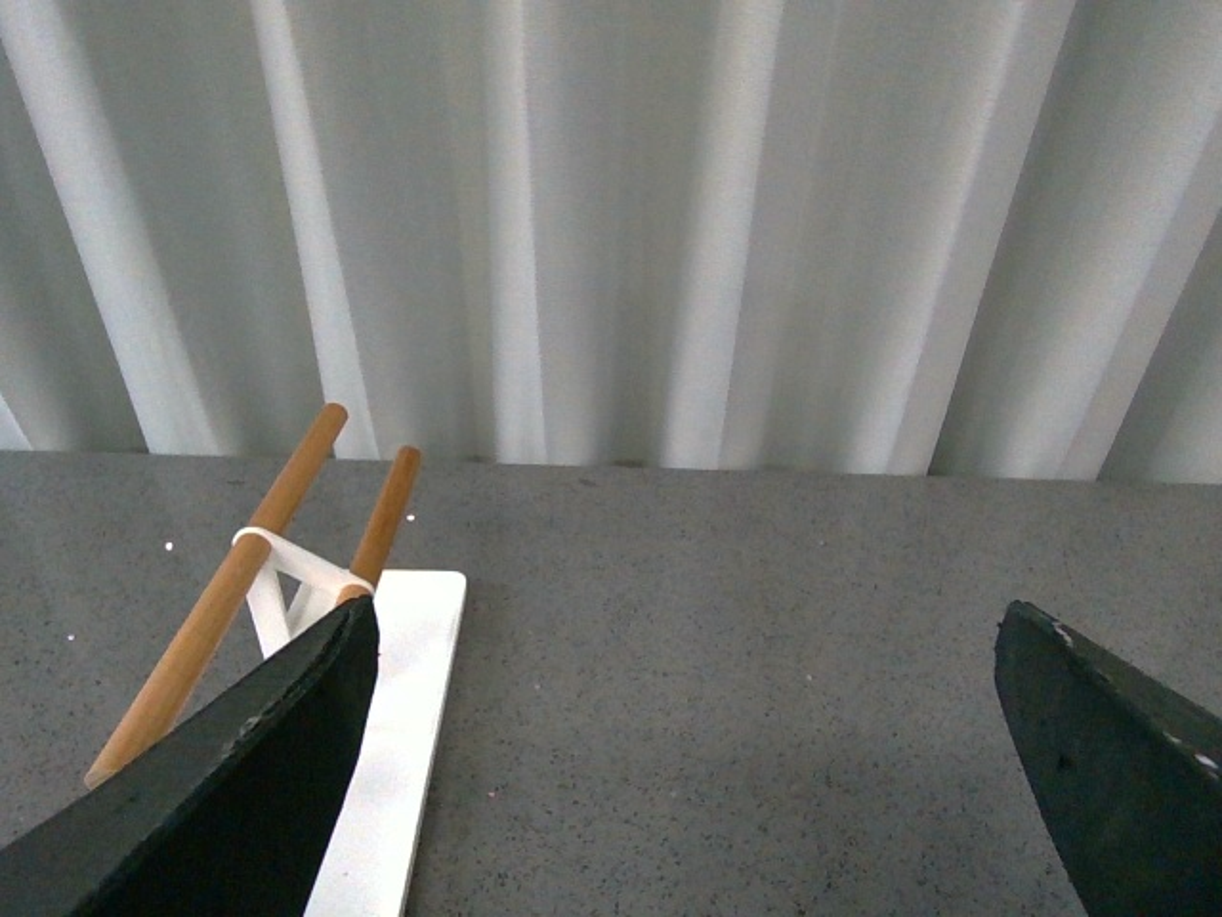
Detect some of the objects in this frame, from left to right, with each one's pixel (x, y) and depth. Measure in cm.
1. brown wooden rod: [155, 709]; 25.4 cm
2. white plastic bracket: [275, 625]; 36.3 cm
3. white rectangular board: [365, 870]; 34.5 cm
4. brown wooden rod: [369, 560]; 36.6 cm

